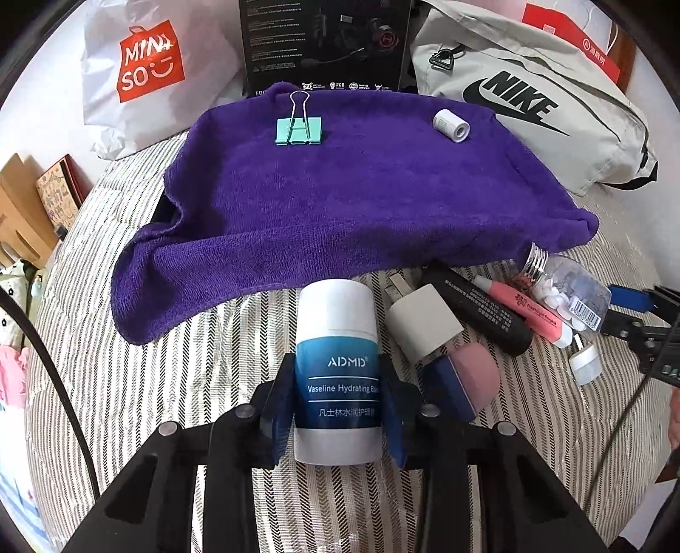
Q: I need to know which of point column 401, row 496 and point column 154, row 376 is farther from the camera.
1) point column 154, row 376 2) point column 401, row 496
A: 1) point column 154, row 376
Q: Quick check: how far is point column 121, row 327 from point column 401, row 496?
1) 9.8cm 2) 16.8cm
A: 2) 16.8cm
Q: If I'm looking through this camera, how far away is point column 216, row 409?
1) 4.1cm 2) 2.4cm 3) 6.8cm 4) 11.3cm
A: 4) 11.3cm
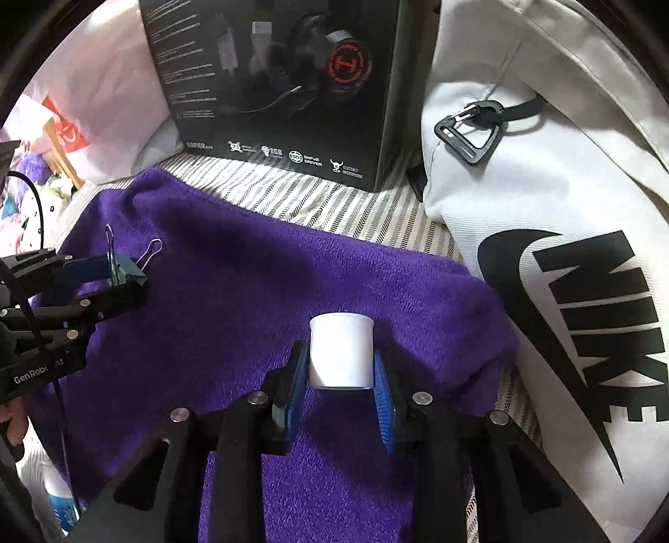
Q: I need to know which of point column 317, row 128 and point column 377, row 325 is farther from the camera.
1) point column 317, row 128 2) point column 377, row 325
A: 1) point column 317, row 128
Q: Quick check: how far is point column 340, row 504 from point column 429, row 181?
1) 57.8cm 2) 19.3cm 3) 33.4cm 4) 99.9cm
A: 2) 19.3cm
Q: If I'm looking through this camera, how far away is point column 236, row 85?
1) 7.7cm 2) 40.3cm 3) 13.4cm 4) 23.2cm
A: 3) 13.4cm
